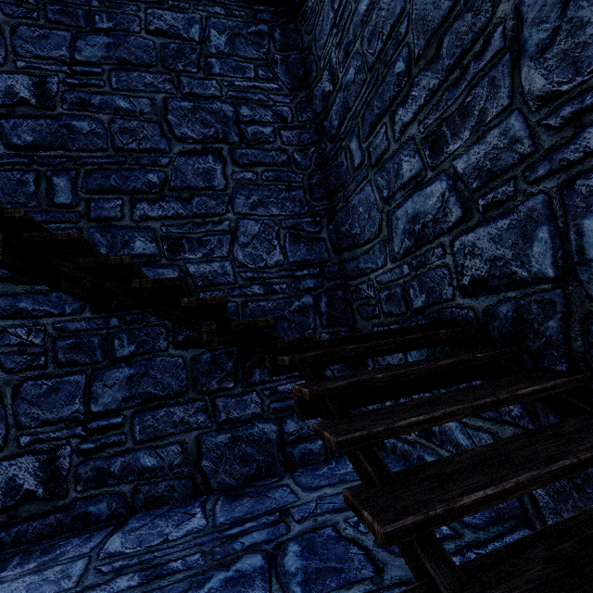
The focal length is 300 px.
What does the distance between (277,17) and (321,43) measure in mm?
1452

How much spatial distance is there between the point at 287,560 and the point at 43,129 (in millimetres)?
5909

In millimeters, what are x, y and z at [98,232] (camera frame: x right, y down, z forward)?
(-2708, -881, 4059)

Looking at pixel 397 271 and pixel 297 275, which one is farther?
pixel 297 275

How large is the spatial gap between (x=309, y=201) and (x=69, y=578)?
5.21 meters

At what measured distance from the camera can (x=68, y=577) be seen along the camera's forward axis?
262 centimetres

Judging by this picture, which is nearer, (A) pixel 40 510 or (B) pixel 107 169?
(A) pixel 40 510

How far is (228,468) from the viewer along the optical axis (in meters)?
3.91

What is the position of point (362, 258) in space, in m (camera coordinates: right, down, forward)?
(0.97, -0.55, 4.35)

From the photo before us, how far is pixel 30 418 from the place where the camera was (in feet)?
11.4

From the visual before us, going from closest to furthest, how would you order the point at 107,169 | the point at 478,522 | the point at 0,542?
the point at 478,522
the point at 0,542
the point at 107,169

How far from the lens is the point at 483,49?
2.27 meters

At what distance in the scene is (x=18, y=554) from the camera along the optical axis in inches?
122

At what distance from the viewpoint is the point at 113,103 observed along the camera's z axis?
445 centimetres

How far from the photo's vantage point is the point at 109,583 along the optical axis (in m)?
2.47

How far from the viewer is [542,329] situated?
6.80 feet

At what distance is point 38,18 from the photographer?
4.41 m

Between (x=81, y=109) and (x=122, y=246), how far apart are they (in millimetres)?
2169

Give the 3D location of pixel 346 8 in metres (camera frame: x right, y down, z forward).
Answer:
(0.68, -3.94, 4.06)

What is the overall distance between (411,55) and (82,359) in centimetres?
507

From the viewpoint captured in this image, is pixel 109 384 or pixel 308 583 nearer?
pixel 308 583

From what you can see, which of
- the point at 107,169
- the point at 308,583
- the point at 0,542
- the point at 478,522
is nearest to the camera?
the point at 308,583

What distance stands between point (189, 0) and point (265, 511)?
7839 millimetres
